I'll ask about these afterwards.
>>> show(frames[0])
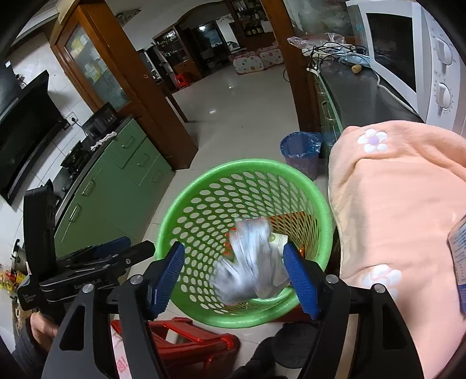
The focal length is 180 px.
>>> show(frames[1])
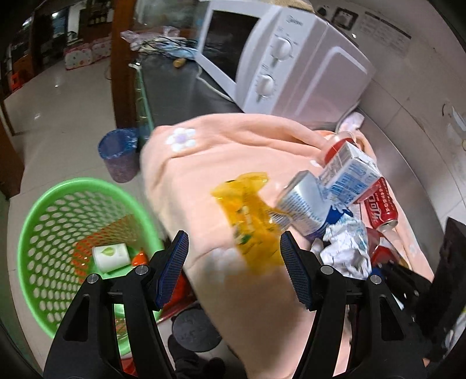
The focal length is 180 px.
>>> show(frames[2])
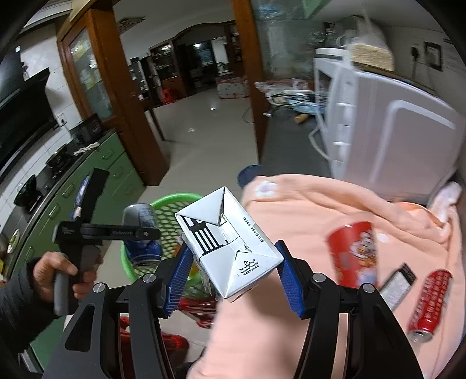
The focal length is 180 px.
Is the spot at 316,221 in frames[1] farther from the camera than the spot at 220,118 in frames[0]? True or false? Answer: False
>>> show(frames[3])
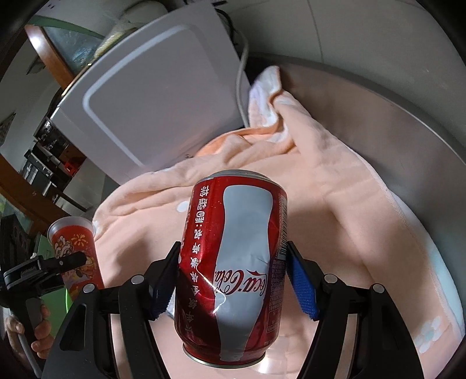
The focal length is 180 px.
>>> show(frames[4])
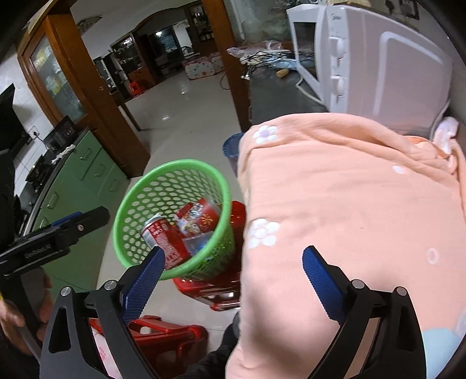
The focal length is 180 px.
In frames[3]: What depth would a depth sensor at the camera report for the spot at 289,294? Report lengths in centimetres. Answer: 16.0 centimetres
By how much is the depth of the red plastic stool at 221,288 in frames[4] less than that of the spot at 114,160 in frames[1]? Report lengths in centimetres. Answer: 33.6 centimetres
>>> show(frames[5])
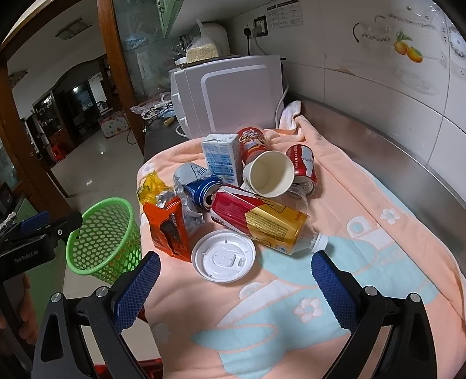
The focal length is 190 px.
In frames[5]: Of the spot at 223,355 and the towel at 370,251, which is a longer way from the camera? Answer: The towel at 370,251
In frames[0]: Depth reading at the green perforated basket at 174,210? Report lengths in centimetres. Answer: 31.5 centimetres
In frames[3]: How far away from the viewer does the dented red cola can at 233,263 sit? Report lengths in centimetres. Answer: 8.4 centimetres
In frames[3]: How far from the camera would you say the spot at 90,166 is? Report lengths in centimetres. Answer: 310.9 centimetres
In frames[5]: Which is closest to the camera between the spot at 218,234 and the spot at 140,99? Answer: The spot at 218,234
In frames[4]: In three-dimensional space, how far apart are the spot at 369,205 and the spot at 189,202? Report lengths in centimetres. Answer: 42.9 centimetres
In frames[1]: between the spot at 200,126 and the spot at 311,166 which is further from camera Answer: The spot at 311,166
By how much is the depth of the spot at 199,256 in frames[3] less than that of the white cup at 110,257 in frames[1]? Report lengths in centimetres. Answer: 22.1 centimetres
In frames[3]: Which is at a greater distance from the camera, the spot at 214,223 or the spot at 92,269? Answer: The spot at 92,269
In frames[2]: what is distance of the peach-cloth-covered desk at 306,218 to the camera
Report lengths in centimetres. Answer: 30.3 centimetres
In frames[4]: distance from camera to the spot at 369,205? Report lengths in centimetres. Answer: 19.2 centimetres
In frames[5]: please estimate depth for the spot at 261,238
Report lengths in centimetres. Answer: 25.5 centimetres
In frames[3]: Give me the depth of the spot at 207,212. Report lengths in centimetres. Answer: 9.5 centimetres
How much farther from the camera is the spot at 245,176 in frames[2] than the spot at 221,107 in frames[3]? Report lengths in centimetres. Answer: 101.5 centimetres
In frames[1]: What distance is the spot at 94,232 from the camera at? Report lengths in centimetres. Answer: 29.9 centimetres
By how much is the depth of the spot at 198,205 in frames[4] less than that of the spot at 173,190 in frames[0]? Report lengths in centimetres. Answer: 117.5 centimetres
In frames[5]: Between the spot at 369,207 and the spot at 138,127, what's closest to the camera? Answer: The spot at 369,207
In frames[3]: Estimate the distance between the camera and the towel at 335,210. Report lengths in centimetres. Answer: 17.9 centimetres
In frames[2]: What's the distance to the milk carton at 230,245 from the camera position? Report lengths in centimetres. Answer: 10.4 centimetres
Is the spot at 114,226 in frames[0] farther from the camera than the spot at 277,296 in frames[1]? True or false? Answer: True
